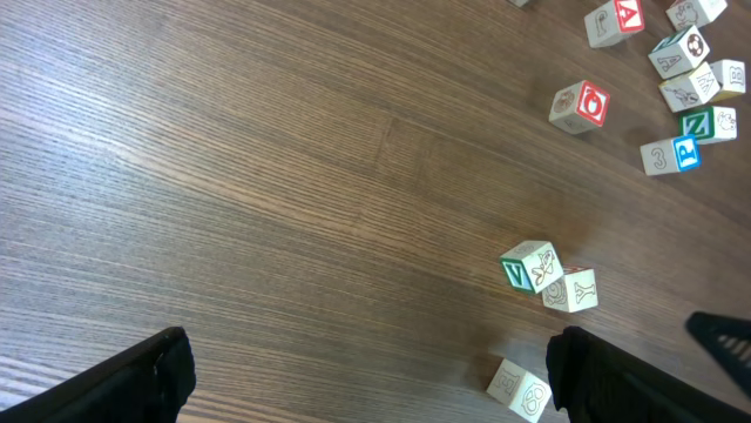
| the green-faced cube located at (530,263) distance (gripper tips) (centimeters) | 22.1 |
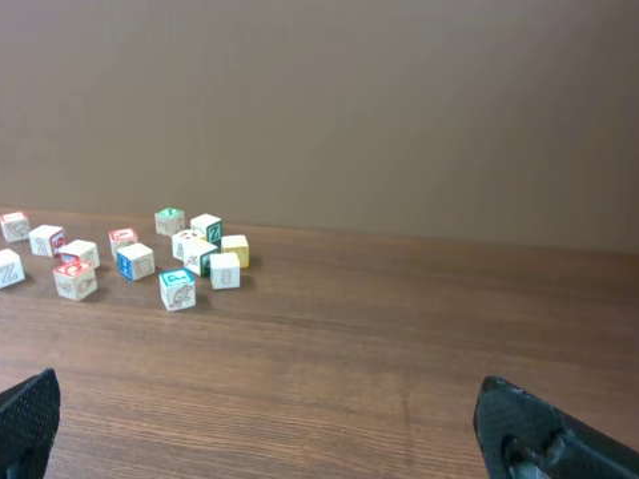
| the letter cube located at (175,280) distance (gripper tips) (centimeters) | 35.1 |
